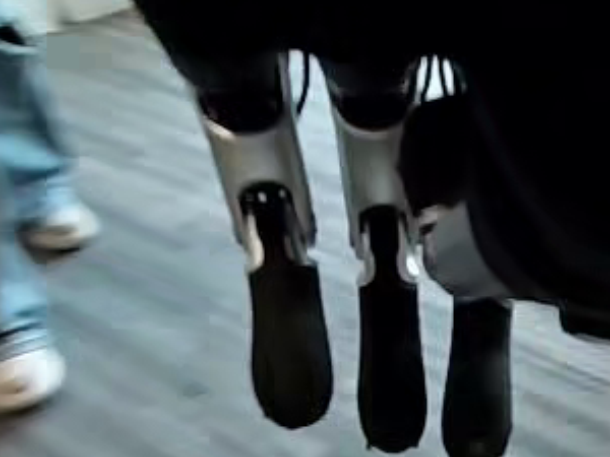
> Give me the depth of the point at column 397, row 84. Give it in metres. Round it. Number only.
0.12
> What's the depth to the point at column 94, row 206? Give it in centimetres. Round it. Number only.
124
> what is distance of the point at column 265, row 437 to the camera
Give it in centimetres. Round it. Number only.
79
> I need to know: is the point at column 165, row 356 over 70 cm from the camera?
yes
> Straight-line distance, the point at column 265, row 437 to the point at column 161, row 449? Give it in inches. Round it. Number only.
5
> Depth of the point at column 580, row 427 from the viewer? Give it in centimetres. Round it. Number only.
74
